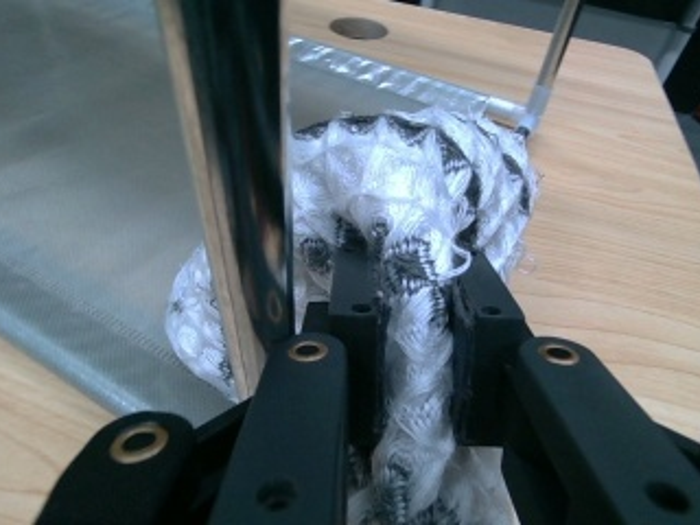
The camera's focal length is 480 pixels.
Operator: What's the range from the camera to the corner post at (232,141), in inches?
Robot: Depth: 2.5 in.
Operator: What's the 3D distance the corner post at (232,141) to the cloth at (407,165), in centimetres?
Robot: Looks like 4.6 cm.
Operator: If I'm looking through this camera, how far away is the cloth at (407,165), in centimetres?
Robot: It's about 10.0 cm away.
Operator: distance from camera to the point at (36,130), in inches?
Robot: 10.2 in or so.
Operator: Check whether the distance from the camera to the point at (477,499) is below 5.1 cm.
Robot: no
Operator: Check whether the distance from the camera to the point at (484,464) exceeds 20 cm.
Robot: no
